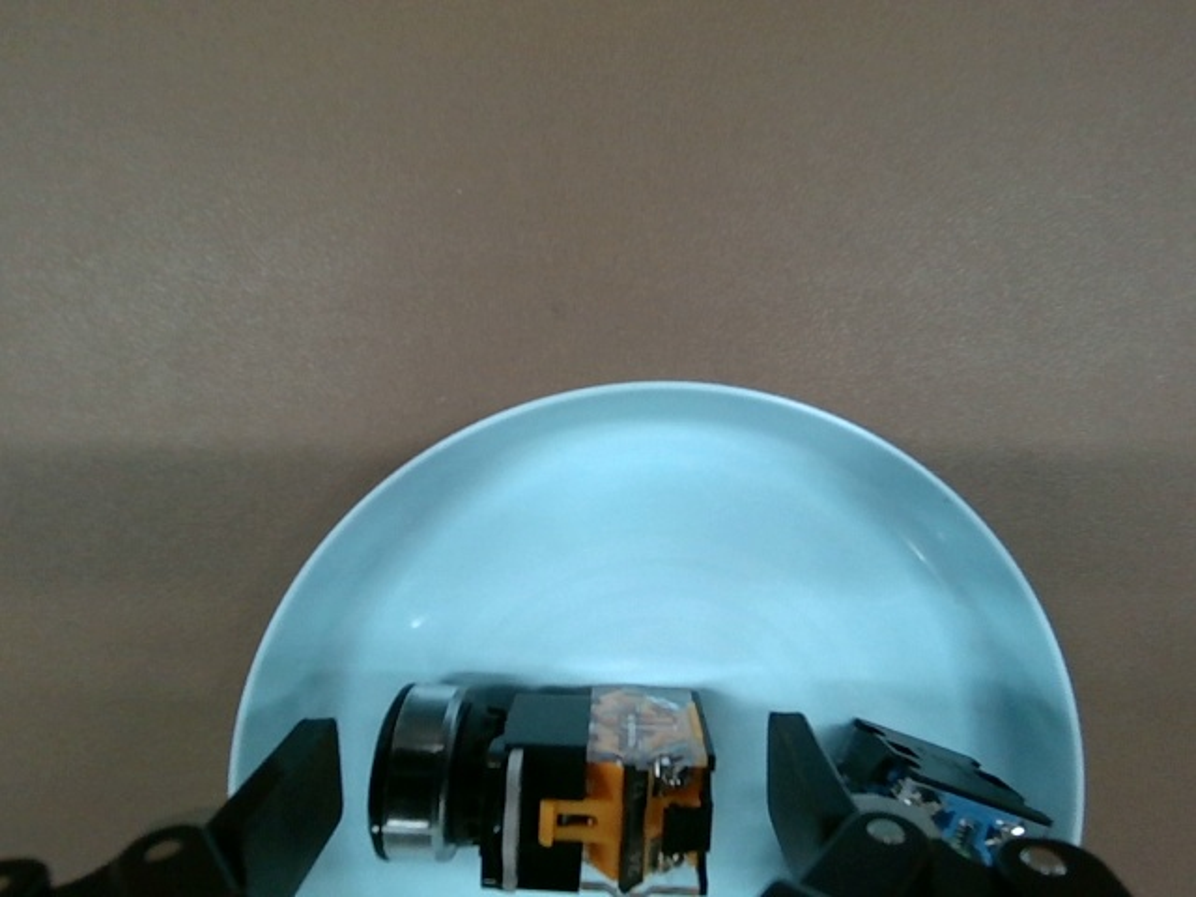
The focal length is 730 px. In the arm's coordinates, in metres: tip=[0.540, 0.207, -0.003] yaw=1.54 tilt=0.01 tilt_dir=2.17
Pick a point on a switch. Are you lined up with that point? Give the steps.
Switch: at (561, 789)
Where the gripper would land: (558, 730)
Offset right in the image ≈ 0.002 m
Offset up in the image ≈ 0.001 m
Image right, in the arm's axes = (cos(yaw), sin(yaw)) = (cos(1.54), sin(1.54)) = (0.031, 1.000)
Image up, in the arm's axes = (-sin(yaw), cos(yaw)) = (-1.000, 0.031)
Move = offset right * image right + offset up * image up = 0.002 * (0.031, 1.000) + 0.001 * (-1.000, 0.031) = (-0.001, 0.002) m
Goal = tip + move = (0.540, 0.207) + (-0.001, 0.002) = (0.539, 0.209) m
Length of the move = sqrt((-0.001)^2 + 0.002^2) = 0.002 m
Lined up (within 0.02 m)? 0.002 < 0.02, so yes
